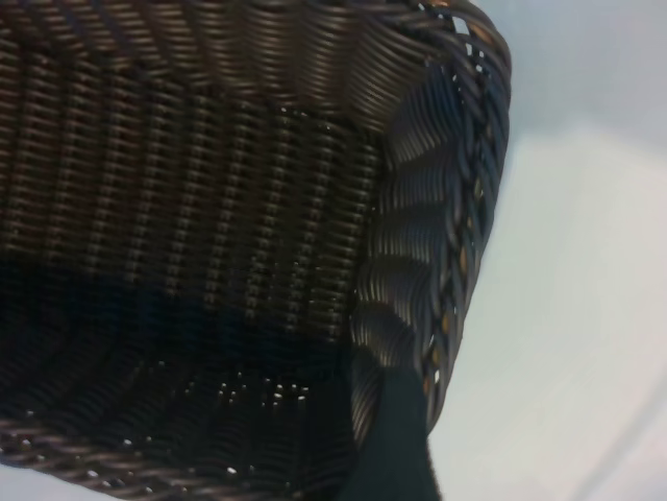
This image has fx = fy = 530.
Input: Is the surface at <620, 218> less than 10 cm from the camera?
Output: no
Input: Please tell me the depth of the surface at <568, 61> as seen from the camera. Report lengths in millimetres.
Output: 187 mm
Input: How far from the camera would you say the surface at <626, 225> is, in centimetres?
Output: 19.3 cm
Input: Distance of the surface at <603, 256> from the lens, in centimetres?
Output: 19.5 cm
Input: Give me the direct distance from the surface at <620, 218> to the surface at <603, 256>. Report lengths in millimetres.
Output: 14 mm
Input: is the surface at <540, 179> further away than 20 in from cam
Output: no
